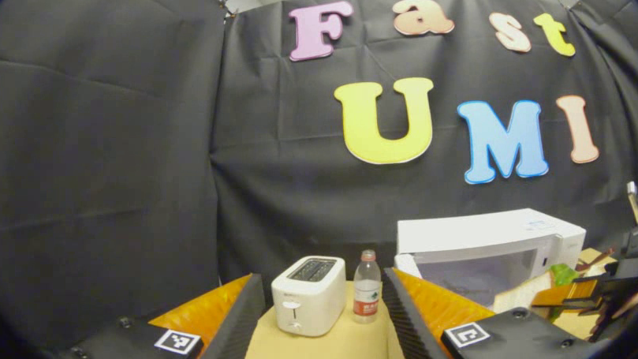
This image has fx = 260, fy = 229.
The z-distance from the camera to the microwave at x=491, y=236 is 44 cm.
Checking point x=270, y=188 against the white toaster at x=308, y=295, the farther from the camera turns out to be point x=270, y=188.
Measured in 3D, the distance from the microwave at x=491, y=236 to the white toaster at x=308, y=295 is 42 cm.
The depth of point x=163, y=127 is 73 cm.
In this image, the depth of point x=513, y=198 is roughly 69 cm.
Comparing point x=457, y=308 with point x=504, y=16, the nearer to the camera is point x=457, y=308.
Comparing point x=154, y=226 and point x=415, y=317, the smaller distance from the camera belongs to point x=415, y=317.
